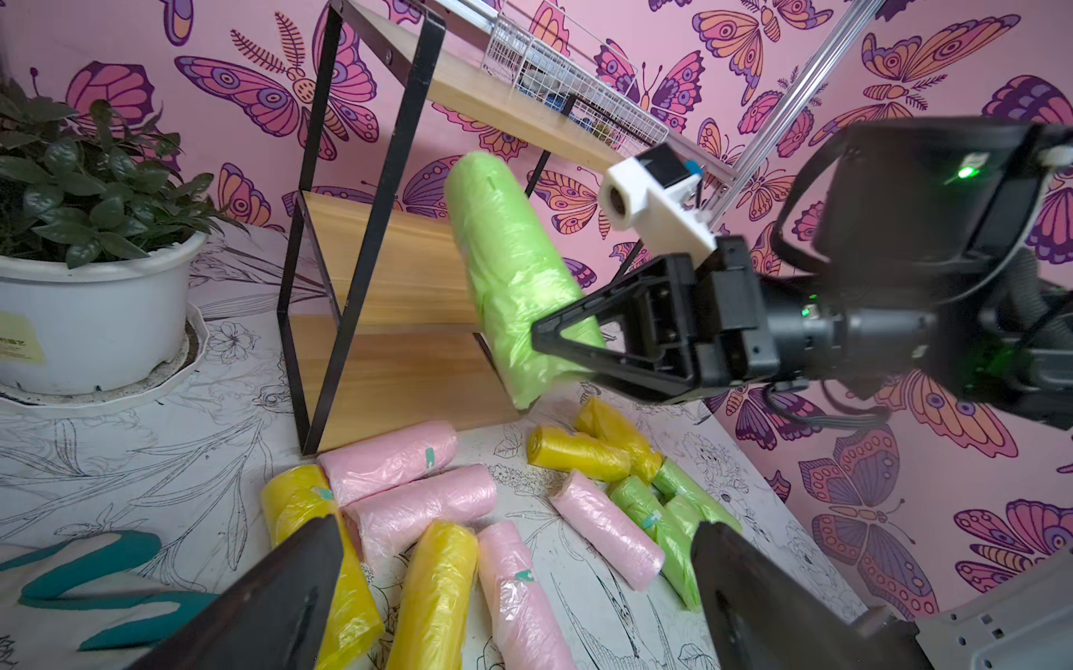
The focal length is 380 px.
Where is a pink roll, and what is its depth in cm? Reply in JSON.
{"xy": [583, 503], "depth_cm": 44.5}
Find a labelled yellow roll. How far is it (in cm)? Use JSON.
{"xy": [556, 450], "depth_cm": 49.0}
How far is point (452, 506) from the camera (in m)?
0.363
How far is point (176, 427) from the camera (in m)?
0.342
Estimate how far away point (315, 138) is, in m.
0.376
